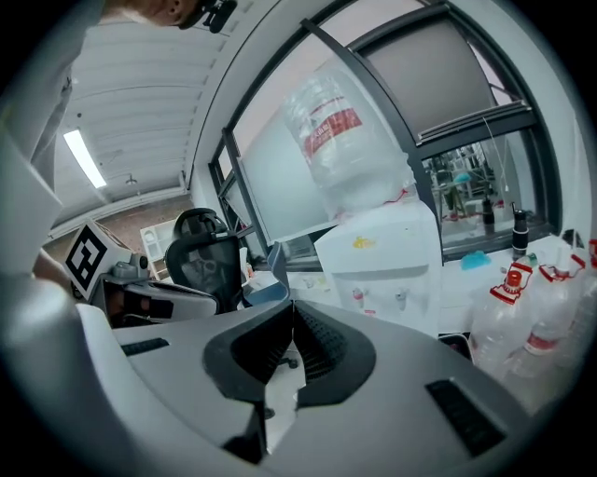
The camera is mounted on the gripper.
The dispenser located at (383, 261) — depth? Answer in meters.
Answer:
0.279
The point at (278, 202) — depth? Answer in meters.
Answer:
1.497
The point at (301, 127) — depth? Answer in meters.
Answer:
0.345
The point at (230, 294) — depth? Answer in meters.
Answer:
0.653
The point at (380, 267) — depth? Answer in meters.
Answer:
0.288
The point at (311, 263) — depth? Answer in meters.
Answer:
1.513
